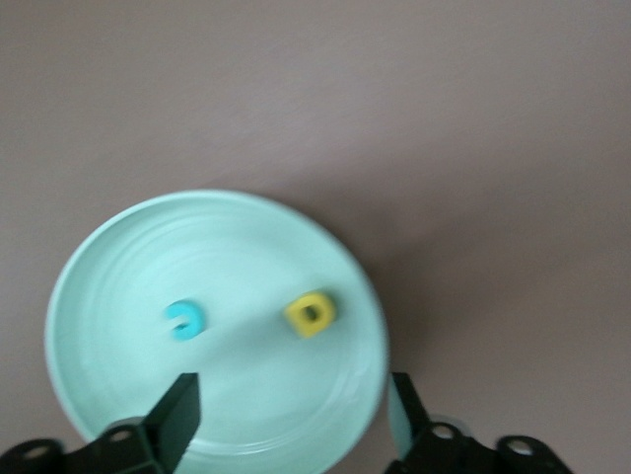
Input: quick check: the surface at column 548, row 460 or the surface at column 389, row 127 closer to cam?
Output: The surface at column 548, row 460
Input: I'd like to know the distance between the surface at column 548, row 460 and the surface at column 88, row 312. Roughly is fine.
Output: About 23 centimeters
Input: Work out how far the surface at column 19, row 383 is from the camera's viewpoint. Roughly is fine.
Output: About 25 centimeters
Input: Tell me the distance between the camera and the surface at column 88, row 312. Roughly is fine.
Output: About 22 centimeters
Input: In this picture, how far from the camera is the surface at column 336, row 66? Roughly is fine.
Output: About 21 centimeters
